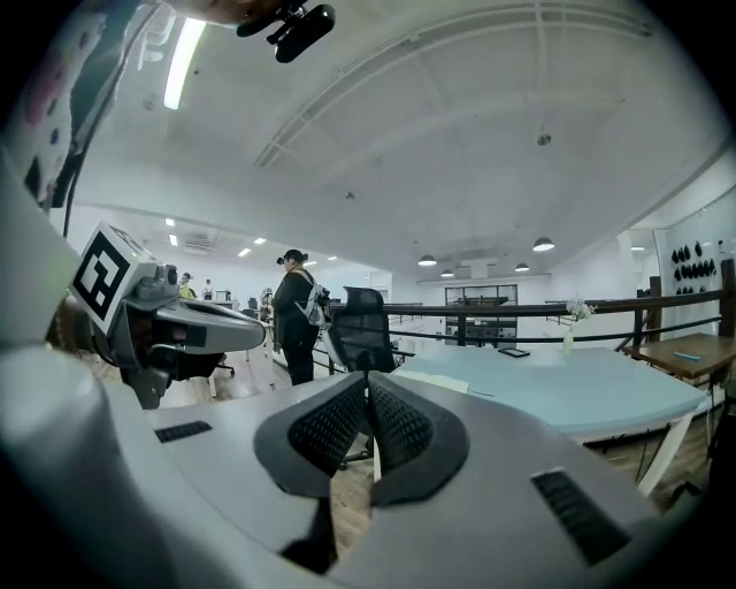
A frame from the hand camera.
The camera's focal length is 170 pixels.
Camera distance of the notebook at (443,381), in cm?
57.6 cm

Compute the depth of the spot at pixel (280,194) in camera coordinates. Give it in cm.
280.6 cm

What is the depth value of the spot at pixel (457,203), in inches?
141.1 in

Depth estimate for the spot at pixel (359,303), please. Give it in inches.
42.5 in

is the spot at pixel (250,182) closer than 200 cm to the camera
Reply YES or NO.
NO

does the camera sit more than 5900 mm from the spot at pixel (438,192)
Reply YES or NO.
NO

